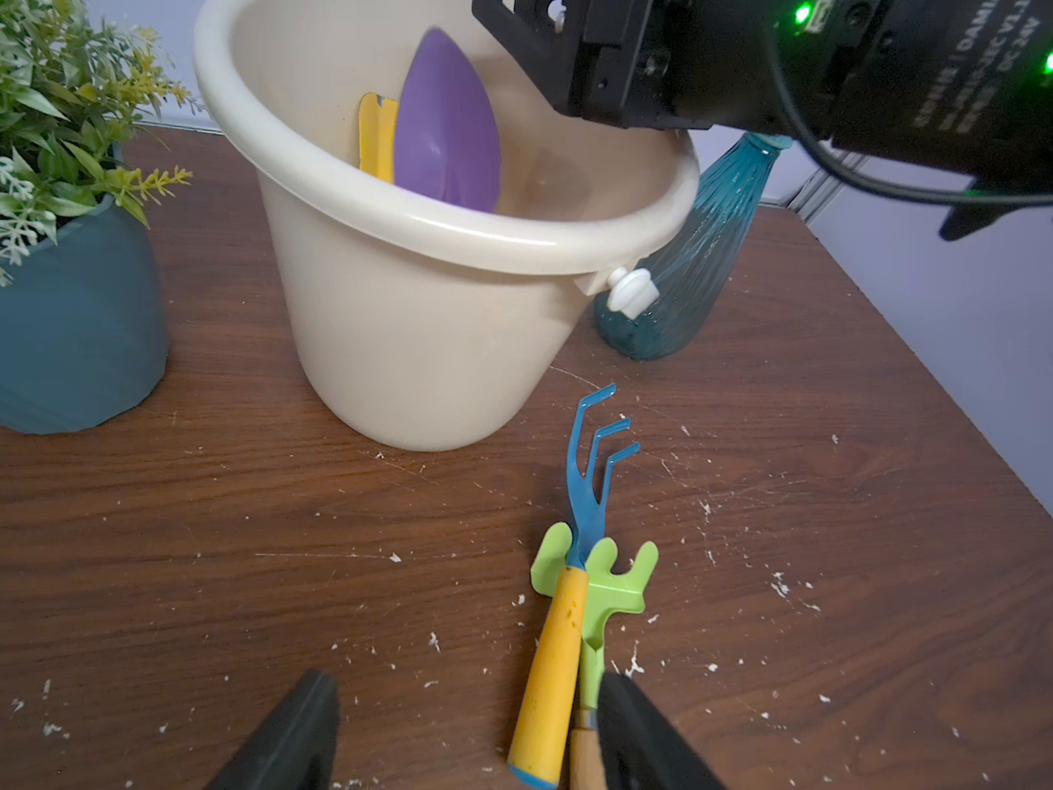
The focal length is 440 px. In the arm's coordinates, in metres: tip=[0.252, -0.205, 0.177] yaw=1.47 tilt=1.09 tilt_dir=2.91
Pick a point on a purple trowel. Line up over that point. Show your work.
Purple trowel: at (447, 136)
Going straight down, the gripper lands at: (380, 719)
Offset right in the image ≈ -0.003 m
Offset up in the image ≈ 0.267 m
Image right, in the arm's axes = (cos(yaw), sin(yaw)) = (cos(1.47), sin(1.47)) = (0.101, 0.995)
Image up, in the arm's axes = (-sin(yaw), cos(yaw)) = (-0.995, 0.101)
Move = offset right × image right + offset up × image up = -0.003 × (0.101, 0.995) + 0.267 × (-0.995, 0.101) = (-0.266, 0.024) m
New position = tip + move = (0.252, -0.205) + (-0.266, 0.024) = (-0.014, -0.181) m
Distance to move = √((-0.266)² + 0.024²) = 0.267 m
Lined up to begin with (within 0.02 m)? 0.267 ≥ 0.02, so no
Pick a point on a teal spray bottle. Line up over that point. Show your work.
Teal spray bottle: at (690, 254)
Going straight down, the gripper lands at: (380, 719)
Offset right in the image ≈ 0.196 m
Offset up in the image ≈ 0.281 m
Image right, in the arm's axes = (cos(yaw), sin(yaw)) = (cos(1.47), sin(1.47)) = (0.101, 0.995)
Image up, in the arm's axes = (-sin(yaw), cos(yaw)) = (-0.995, 0.101)
Move = offset right × image right + offset up × image up = 0.196 × (0.101, 0.995) + 0.281 × (-0.995, 0.101) = (-0.260, 0.223) m
New position = tip + move = (0.252, -0.205) + (-0.260, 0.223) = (-0.008, 0.018) m
Distance to move = √((-0.260)² + 0.223²) = 0.343 m
Lined up to begin with (within 0.02 m)? 0.343 ≥ 0.02, so no
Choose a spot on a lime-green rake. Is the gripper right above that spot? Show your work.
Lime-green rake: at (615, 581)
Going straight down, the gripper lands at: (380, 719)
Offset right in the image ≈ 0.135 m
Offset up in the image ≈ 0.069 m
Image right, in the arm's axes = (cos(yaw), sin(yaw)) = (cos(1.47), sin(1.47)) = (0.101, 0.995)
Image up, in the arm's axes = (-sin(yaw), cos(yaw)) = (-0.995, 0.101)
Move = offset right × image right + offset up × image up = 0.135 × (0.101, 0.995) + 0.069 × (-0.995, 0.101) = (-0.055, 0.141) m
New position = tip + move = (0.252, -0.205) + (-0.055, 0.141) = (0.197, -0.064) m
Distance to move = √((-0.055)² + 0.141²) = 0.151 m
Lined up (within 0.02 m)? 0.151 ≥ 0.02, so no
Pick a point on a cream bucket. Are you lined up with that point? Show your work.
Cream bucket: at (445, 232)
Going straight down, the gripper lands at: (380, 719)
Offset right in the image ≈ -0.011 m (measured in the arm's xy plane; from this camera angle, the point appears right of the landing spot)
Offset up in the image ≈ 0.116 m
Image right, in the arm's axes = (cos(yaw), sin(yaw)) = (cos(1.47), sin(1.47)) = (0.101, 0.995)
Image up, in the arm's axes = (-sin(yaw), cos(yaw)) = (-0.995, 0.101)
Move = offset right × image right + offset up × image up = -0.011 × (0.101, 0.995) + 0.116 × (-0.995, 0.101) = (-0.117, 0.001) m
New position = tip + move = (0.252, -0.205) + (-0.117, 0.001) = (0.135, -0.204) m
Distance to move = √((-0.117)² + 0.001²) = 0.117 m
Lined up (within 0.02 m)? 0.117 ≥ 0.02, so no
